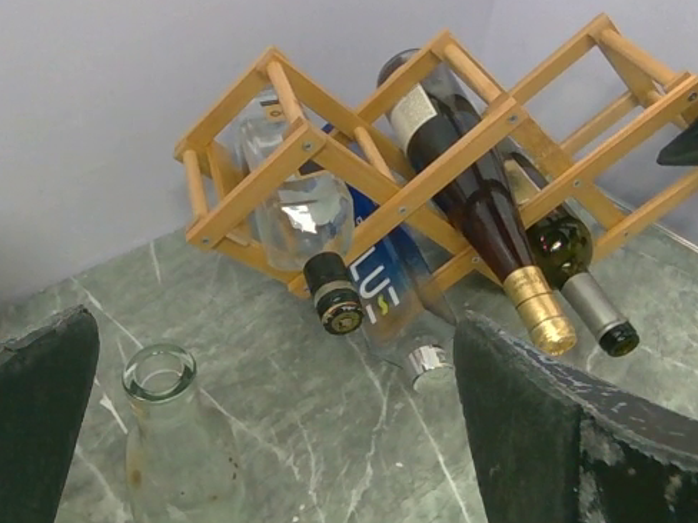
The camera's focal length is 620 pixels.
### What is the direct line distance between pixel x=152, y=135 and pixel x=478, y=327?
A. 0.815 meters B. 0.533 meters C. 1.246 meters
B

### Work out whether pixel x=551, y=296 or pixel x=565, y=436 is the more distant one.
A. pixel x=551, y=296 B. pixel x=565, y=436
A

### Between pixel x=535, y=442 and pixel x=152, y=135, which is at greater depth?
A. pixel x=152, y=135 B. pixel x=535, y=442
A

